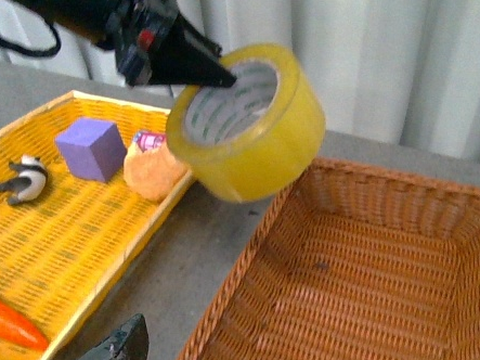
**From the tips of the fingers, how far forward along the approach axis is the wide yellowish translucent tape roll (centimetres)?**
Estimated 21.3 centimetres.

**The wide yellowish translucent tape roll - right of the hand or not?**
no

